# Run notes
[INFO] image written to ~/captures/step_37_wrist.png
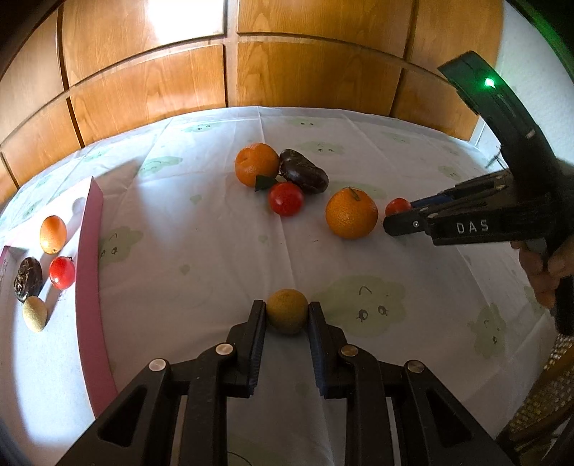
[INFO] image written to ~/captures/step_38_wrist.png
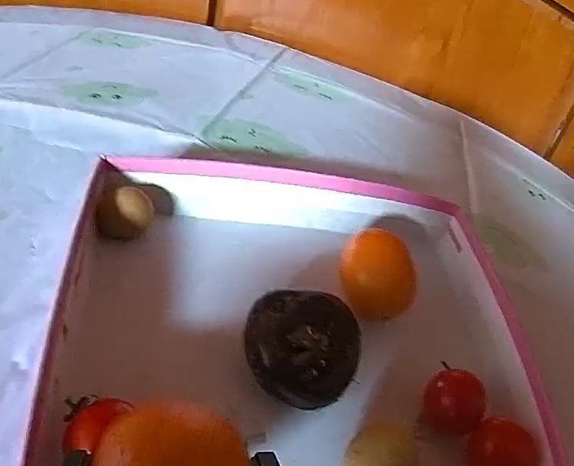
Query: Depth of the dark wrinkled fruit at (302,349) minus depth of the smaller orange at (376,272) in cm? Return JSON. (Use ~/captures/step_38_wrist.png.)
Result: {"estimate_cm": -3.7}
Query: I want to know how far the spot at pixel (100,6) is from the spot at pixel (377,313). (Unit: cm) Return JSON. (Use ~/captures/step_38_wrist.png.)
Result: {"estimate_cm": 49.4}
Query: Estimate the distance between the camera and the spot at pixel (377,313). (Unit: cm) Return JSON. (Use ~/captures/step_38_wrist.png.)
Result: {"estimate_cm": 19.5}
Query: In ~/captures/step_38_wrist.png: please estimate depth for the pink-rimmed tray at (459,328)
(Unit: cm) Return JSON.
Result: {"estimate_cm": 21.9}
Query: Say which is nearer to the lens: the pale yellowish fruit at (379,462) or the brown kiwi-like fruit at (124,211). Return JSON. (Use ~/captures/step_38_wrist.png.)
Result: {"estimate": "pale yellowish fruit"}
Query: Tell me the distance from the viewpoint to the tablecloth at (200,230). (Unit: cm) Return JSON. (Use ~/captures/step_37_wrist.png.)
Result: {"estimate_cm": 15.9}
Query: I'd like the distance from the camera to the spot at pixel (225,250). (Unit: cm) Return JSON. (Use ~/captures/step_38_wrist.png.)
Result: {"estimate_cm": 21.4}
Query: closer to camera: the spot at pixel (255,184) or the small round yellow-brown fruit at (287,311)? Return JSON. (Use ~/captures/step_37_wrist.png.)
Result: {"estimate": "small round yellow-brown fruit at (287,311)"}
